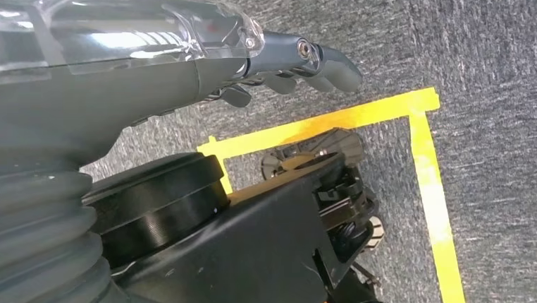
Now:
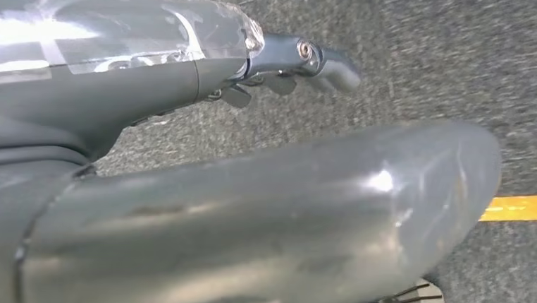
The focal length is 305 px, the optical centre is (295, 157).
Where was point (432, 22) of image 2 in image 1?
out of view
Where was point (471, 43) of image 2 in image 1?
out of view
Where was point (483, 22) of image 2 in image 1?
out of view
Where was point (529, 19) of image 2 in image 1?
out of view
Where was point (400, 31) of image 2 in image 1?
out of view
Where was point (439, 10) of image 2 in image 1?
out of view
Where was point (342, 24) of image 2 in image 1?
out of view
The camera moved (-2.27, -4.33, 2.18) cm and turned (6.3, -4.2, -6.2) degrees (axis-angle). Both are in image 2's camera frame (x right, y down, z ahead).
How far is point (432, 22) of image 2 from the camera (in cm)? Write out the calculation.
In image 1: out of view, so can't triangulate
Depth by eye ≈ 45.0 cm
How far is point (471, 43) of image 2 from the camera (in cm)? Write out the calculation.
In image 1: out of view, so can't triangulate
Depth by eye ≈ 43.5 cm
